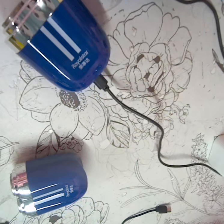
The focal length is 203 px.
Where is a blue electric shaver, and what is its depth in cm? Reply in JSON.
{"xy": [49, 186], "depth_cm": 18.6}
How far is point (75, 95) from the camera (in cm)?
19.1
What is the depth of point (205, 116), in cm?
25.7
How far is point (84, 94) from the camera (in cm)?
19.4
